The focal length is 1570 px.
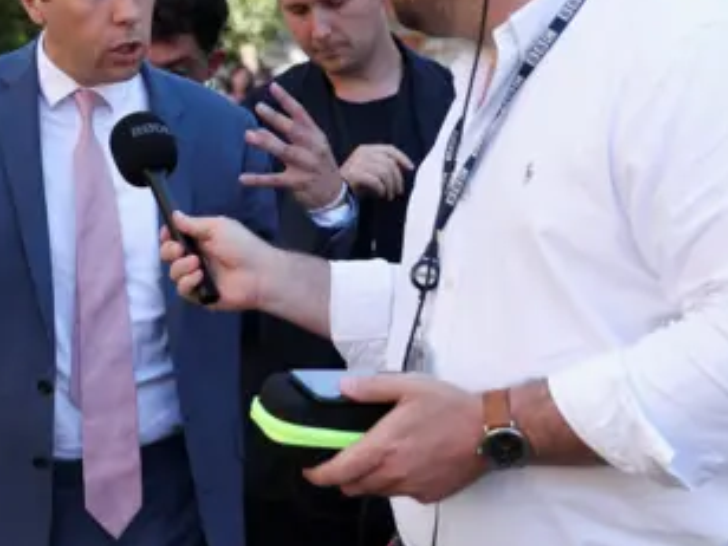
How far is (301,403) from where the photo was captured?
209cm

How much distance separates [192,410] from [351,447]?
1.22 meters

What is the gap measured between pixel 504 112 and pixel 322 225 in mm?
1243

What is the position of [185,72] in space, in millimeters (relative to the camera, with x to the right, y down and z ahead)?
(-519, -586, 4534)

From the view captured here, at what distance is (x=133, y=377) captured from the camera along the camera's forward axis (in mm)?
3175

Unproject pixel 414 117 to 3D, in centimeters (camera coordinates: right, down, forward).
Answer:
(13, -41, 416)

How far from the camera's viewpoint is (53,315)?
3.11 m

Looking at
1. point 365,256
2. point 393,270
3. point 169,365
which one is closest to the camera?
point 393,270

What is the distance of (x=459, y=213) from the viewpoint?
227 centimetres

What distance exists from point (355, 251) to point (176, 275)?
140 cm

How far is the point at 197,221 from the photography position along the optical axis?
8.75 feet

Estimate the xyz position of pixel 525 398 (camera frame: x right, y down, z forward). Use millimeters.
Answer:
(203, 158, 2029)

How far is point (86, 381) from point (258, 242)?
651 mm

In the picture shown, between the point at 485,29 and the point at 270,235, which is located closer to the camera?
the point at 485,29

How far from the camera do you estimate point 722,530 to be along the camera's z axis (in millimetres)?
2175

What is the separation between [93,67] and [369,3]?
1047 mm

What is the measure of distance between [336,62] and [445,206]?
1.86 m

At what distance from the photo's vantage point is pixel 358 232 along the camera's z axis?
398cm

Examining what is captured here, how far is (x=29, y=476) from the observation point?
308 centimetres

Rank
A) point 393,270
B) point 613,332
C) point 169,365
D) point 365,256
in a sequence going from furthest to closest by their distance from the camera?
point 365,256 > point 169,365 > point 393,270 > point 613,332

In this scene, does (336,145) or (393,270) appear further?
(336,145)

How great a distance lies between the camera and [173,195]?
10.8 ft

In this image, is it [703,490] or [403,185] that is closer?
[703,490]
